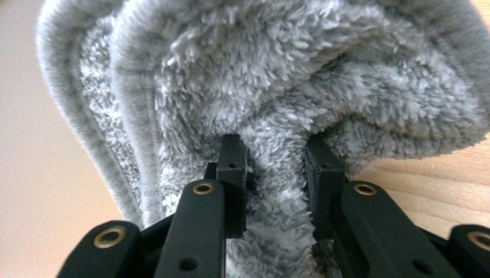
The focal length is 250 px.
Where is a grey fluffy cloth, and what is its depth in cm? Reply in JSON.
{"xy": [172, 73], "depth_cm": 8.2}
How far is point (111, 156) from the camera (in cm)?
12.4
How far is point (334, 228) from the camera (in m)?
0.075
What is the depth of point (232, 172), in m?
0.075
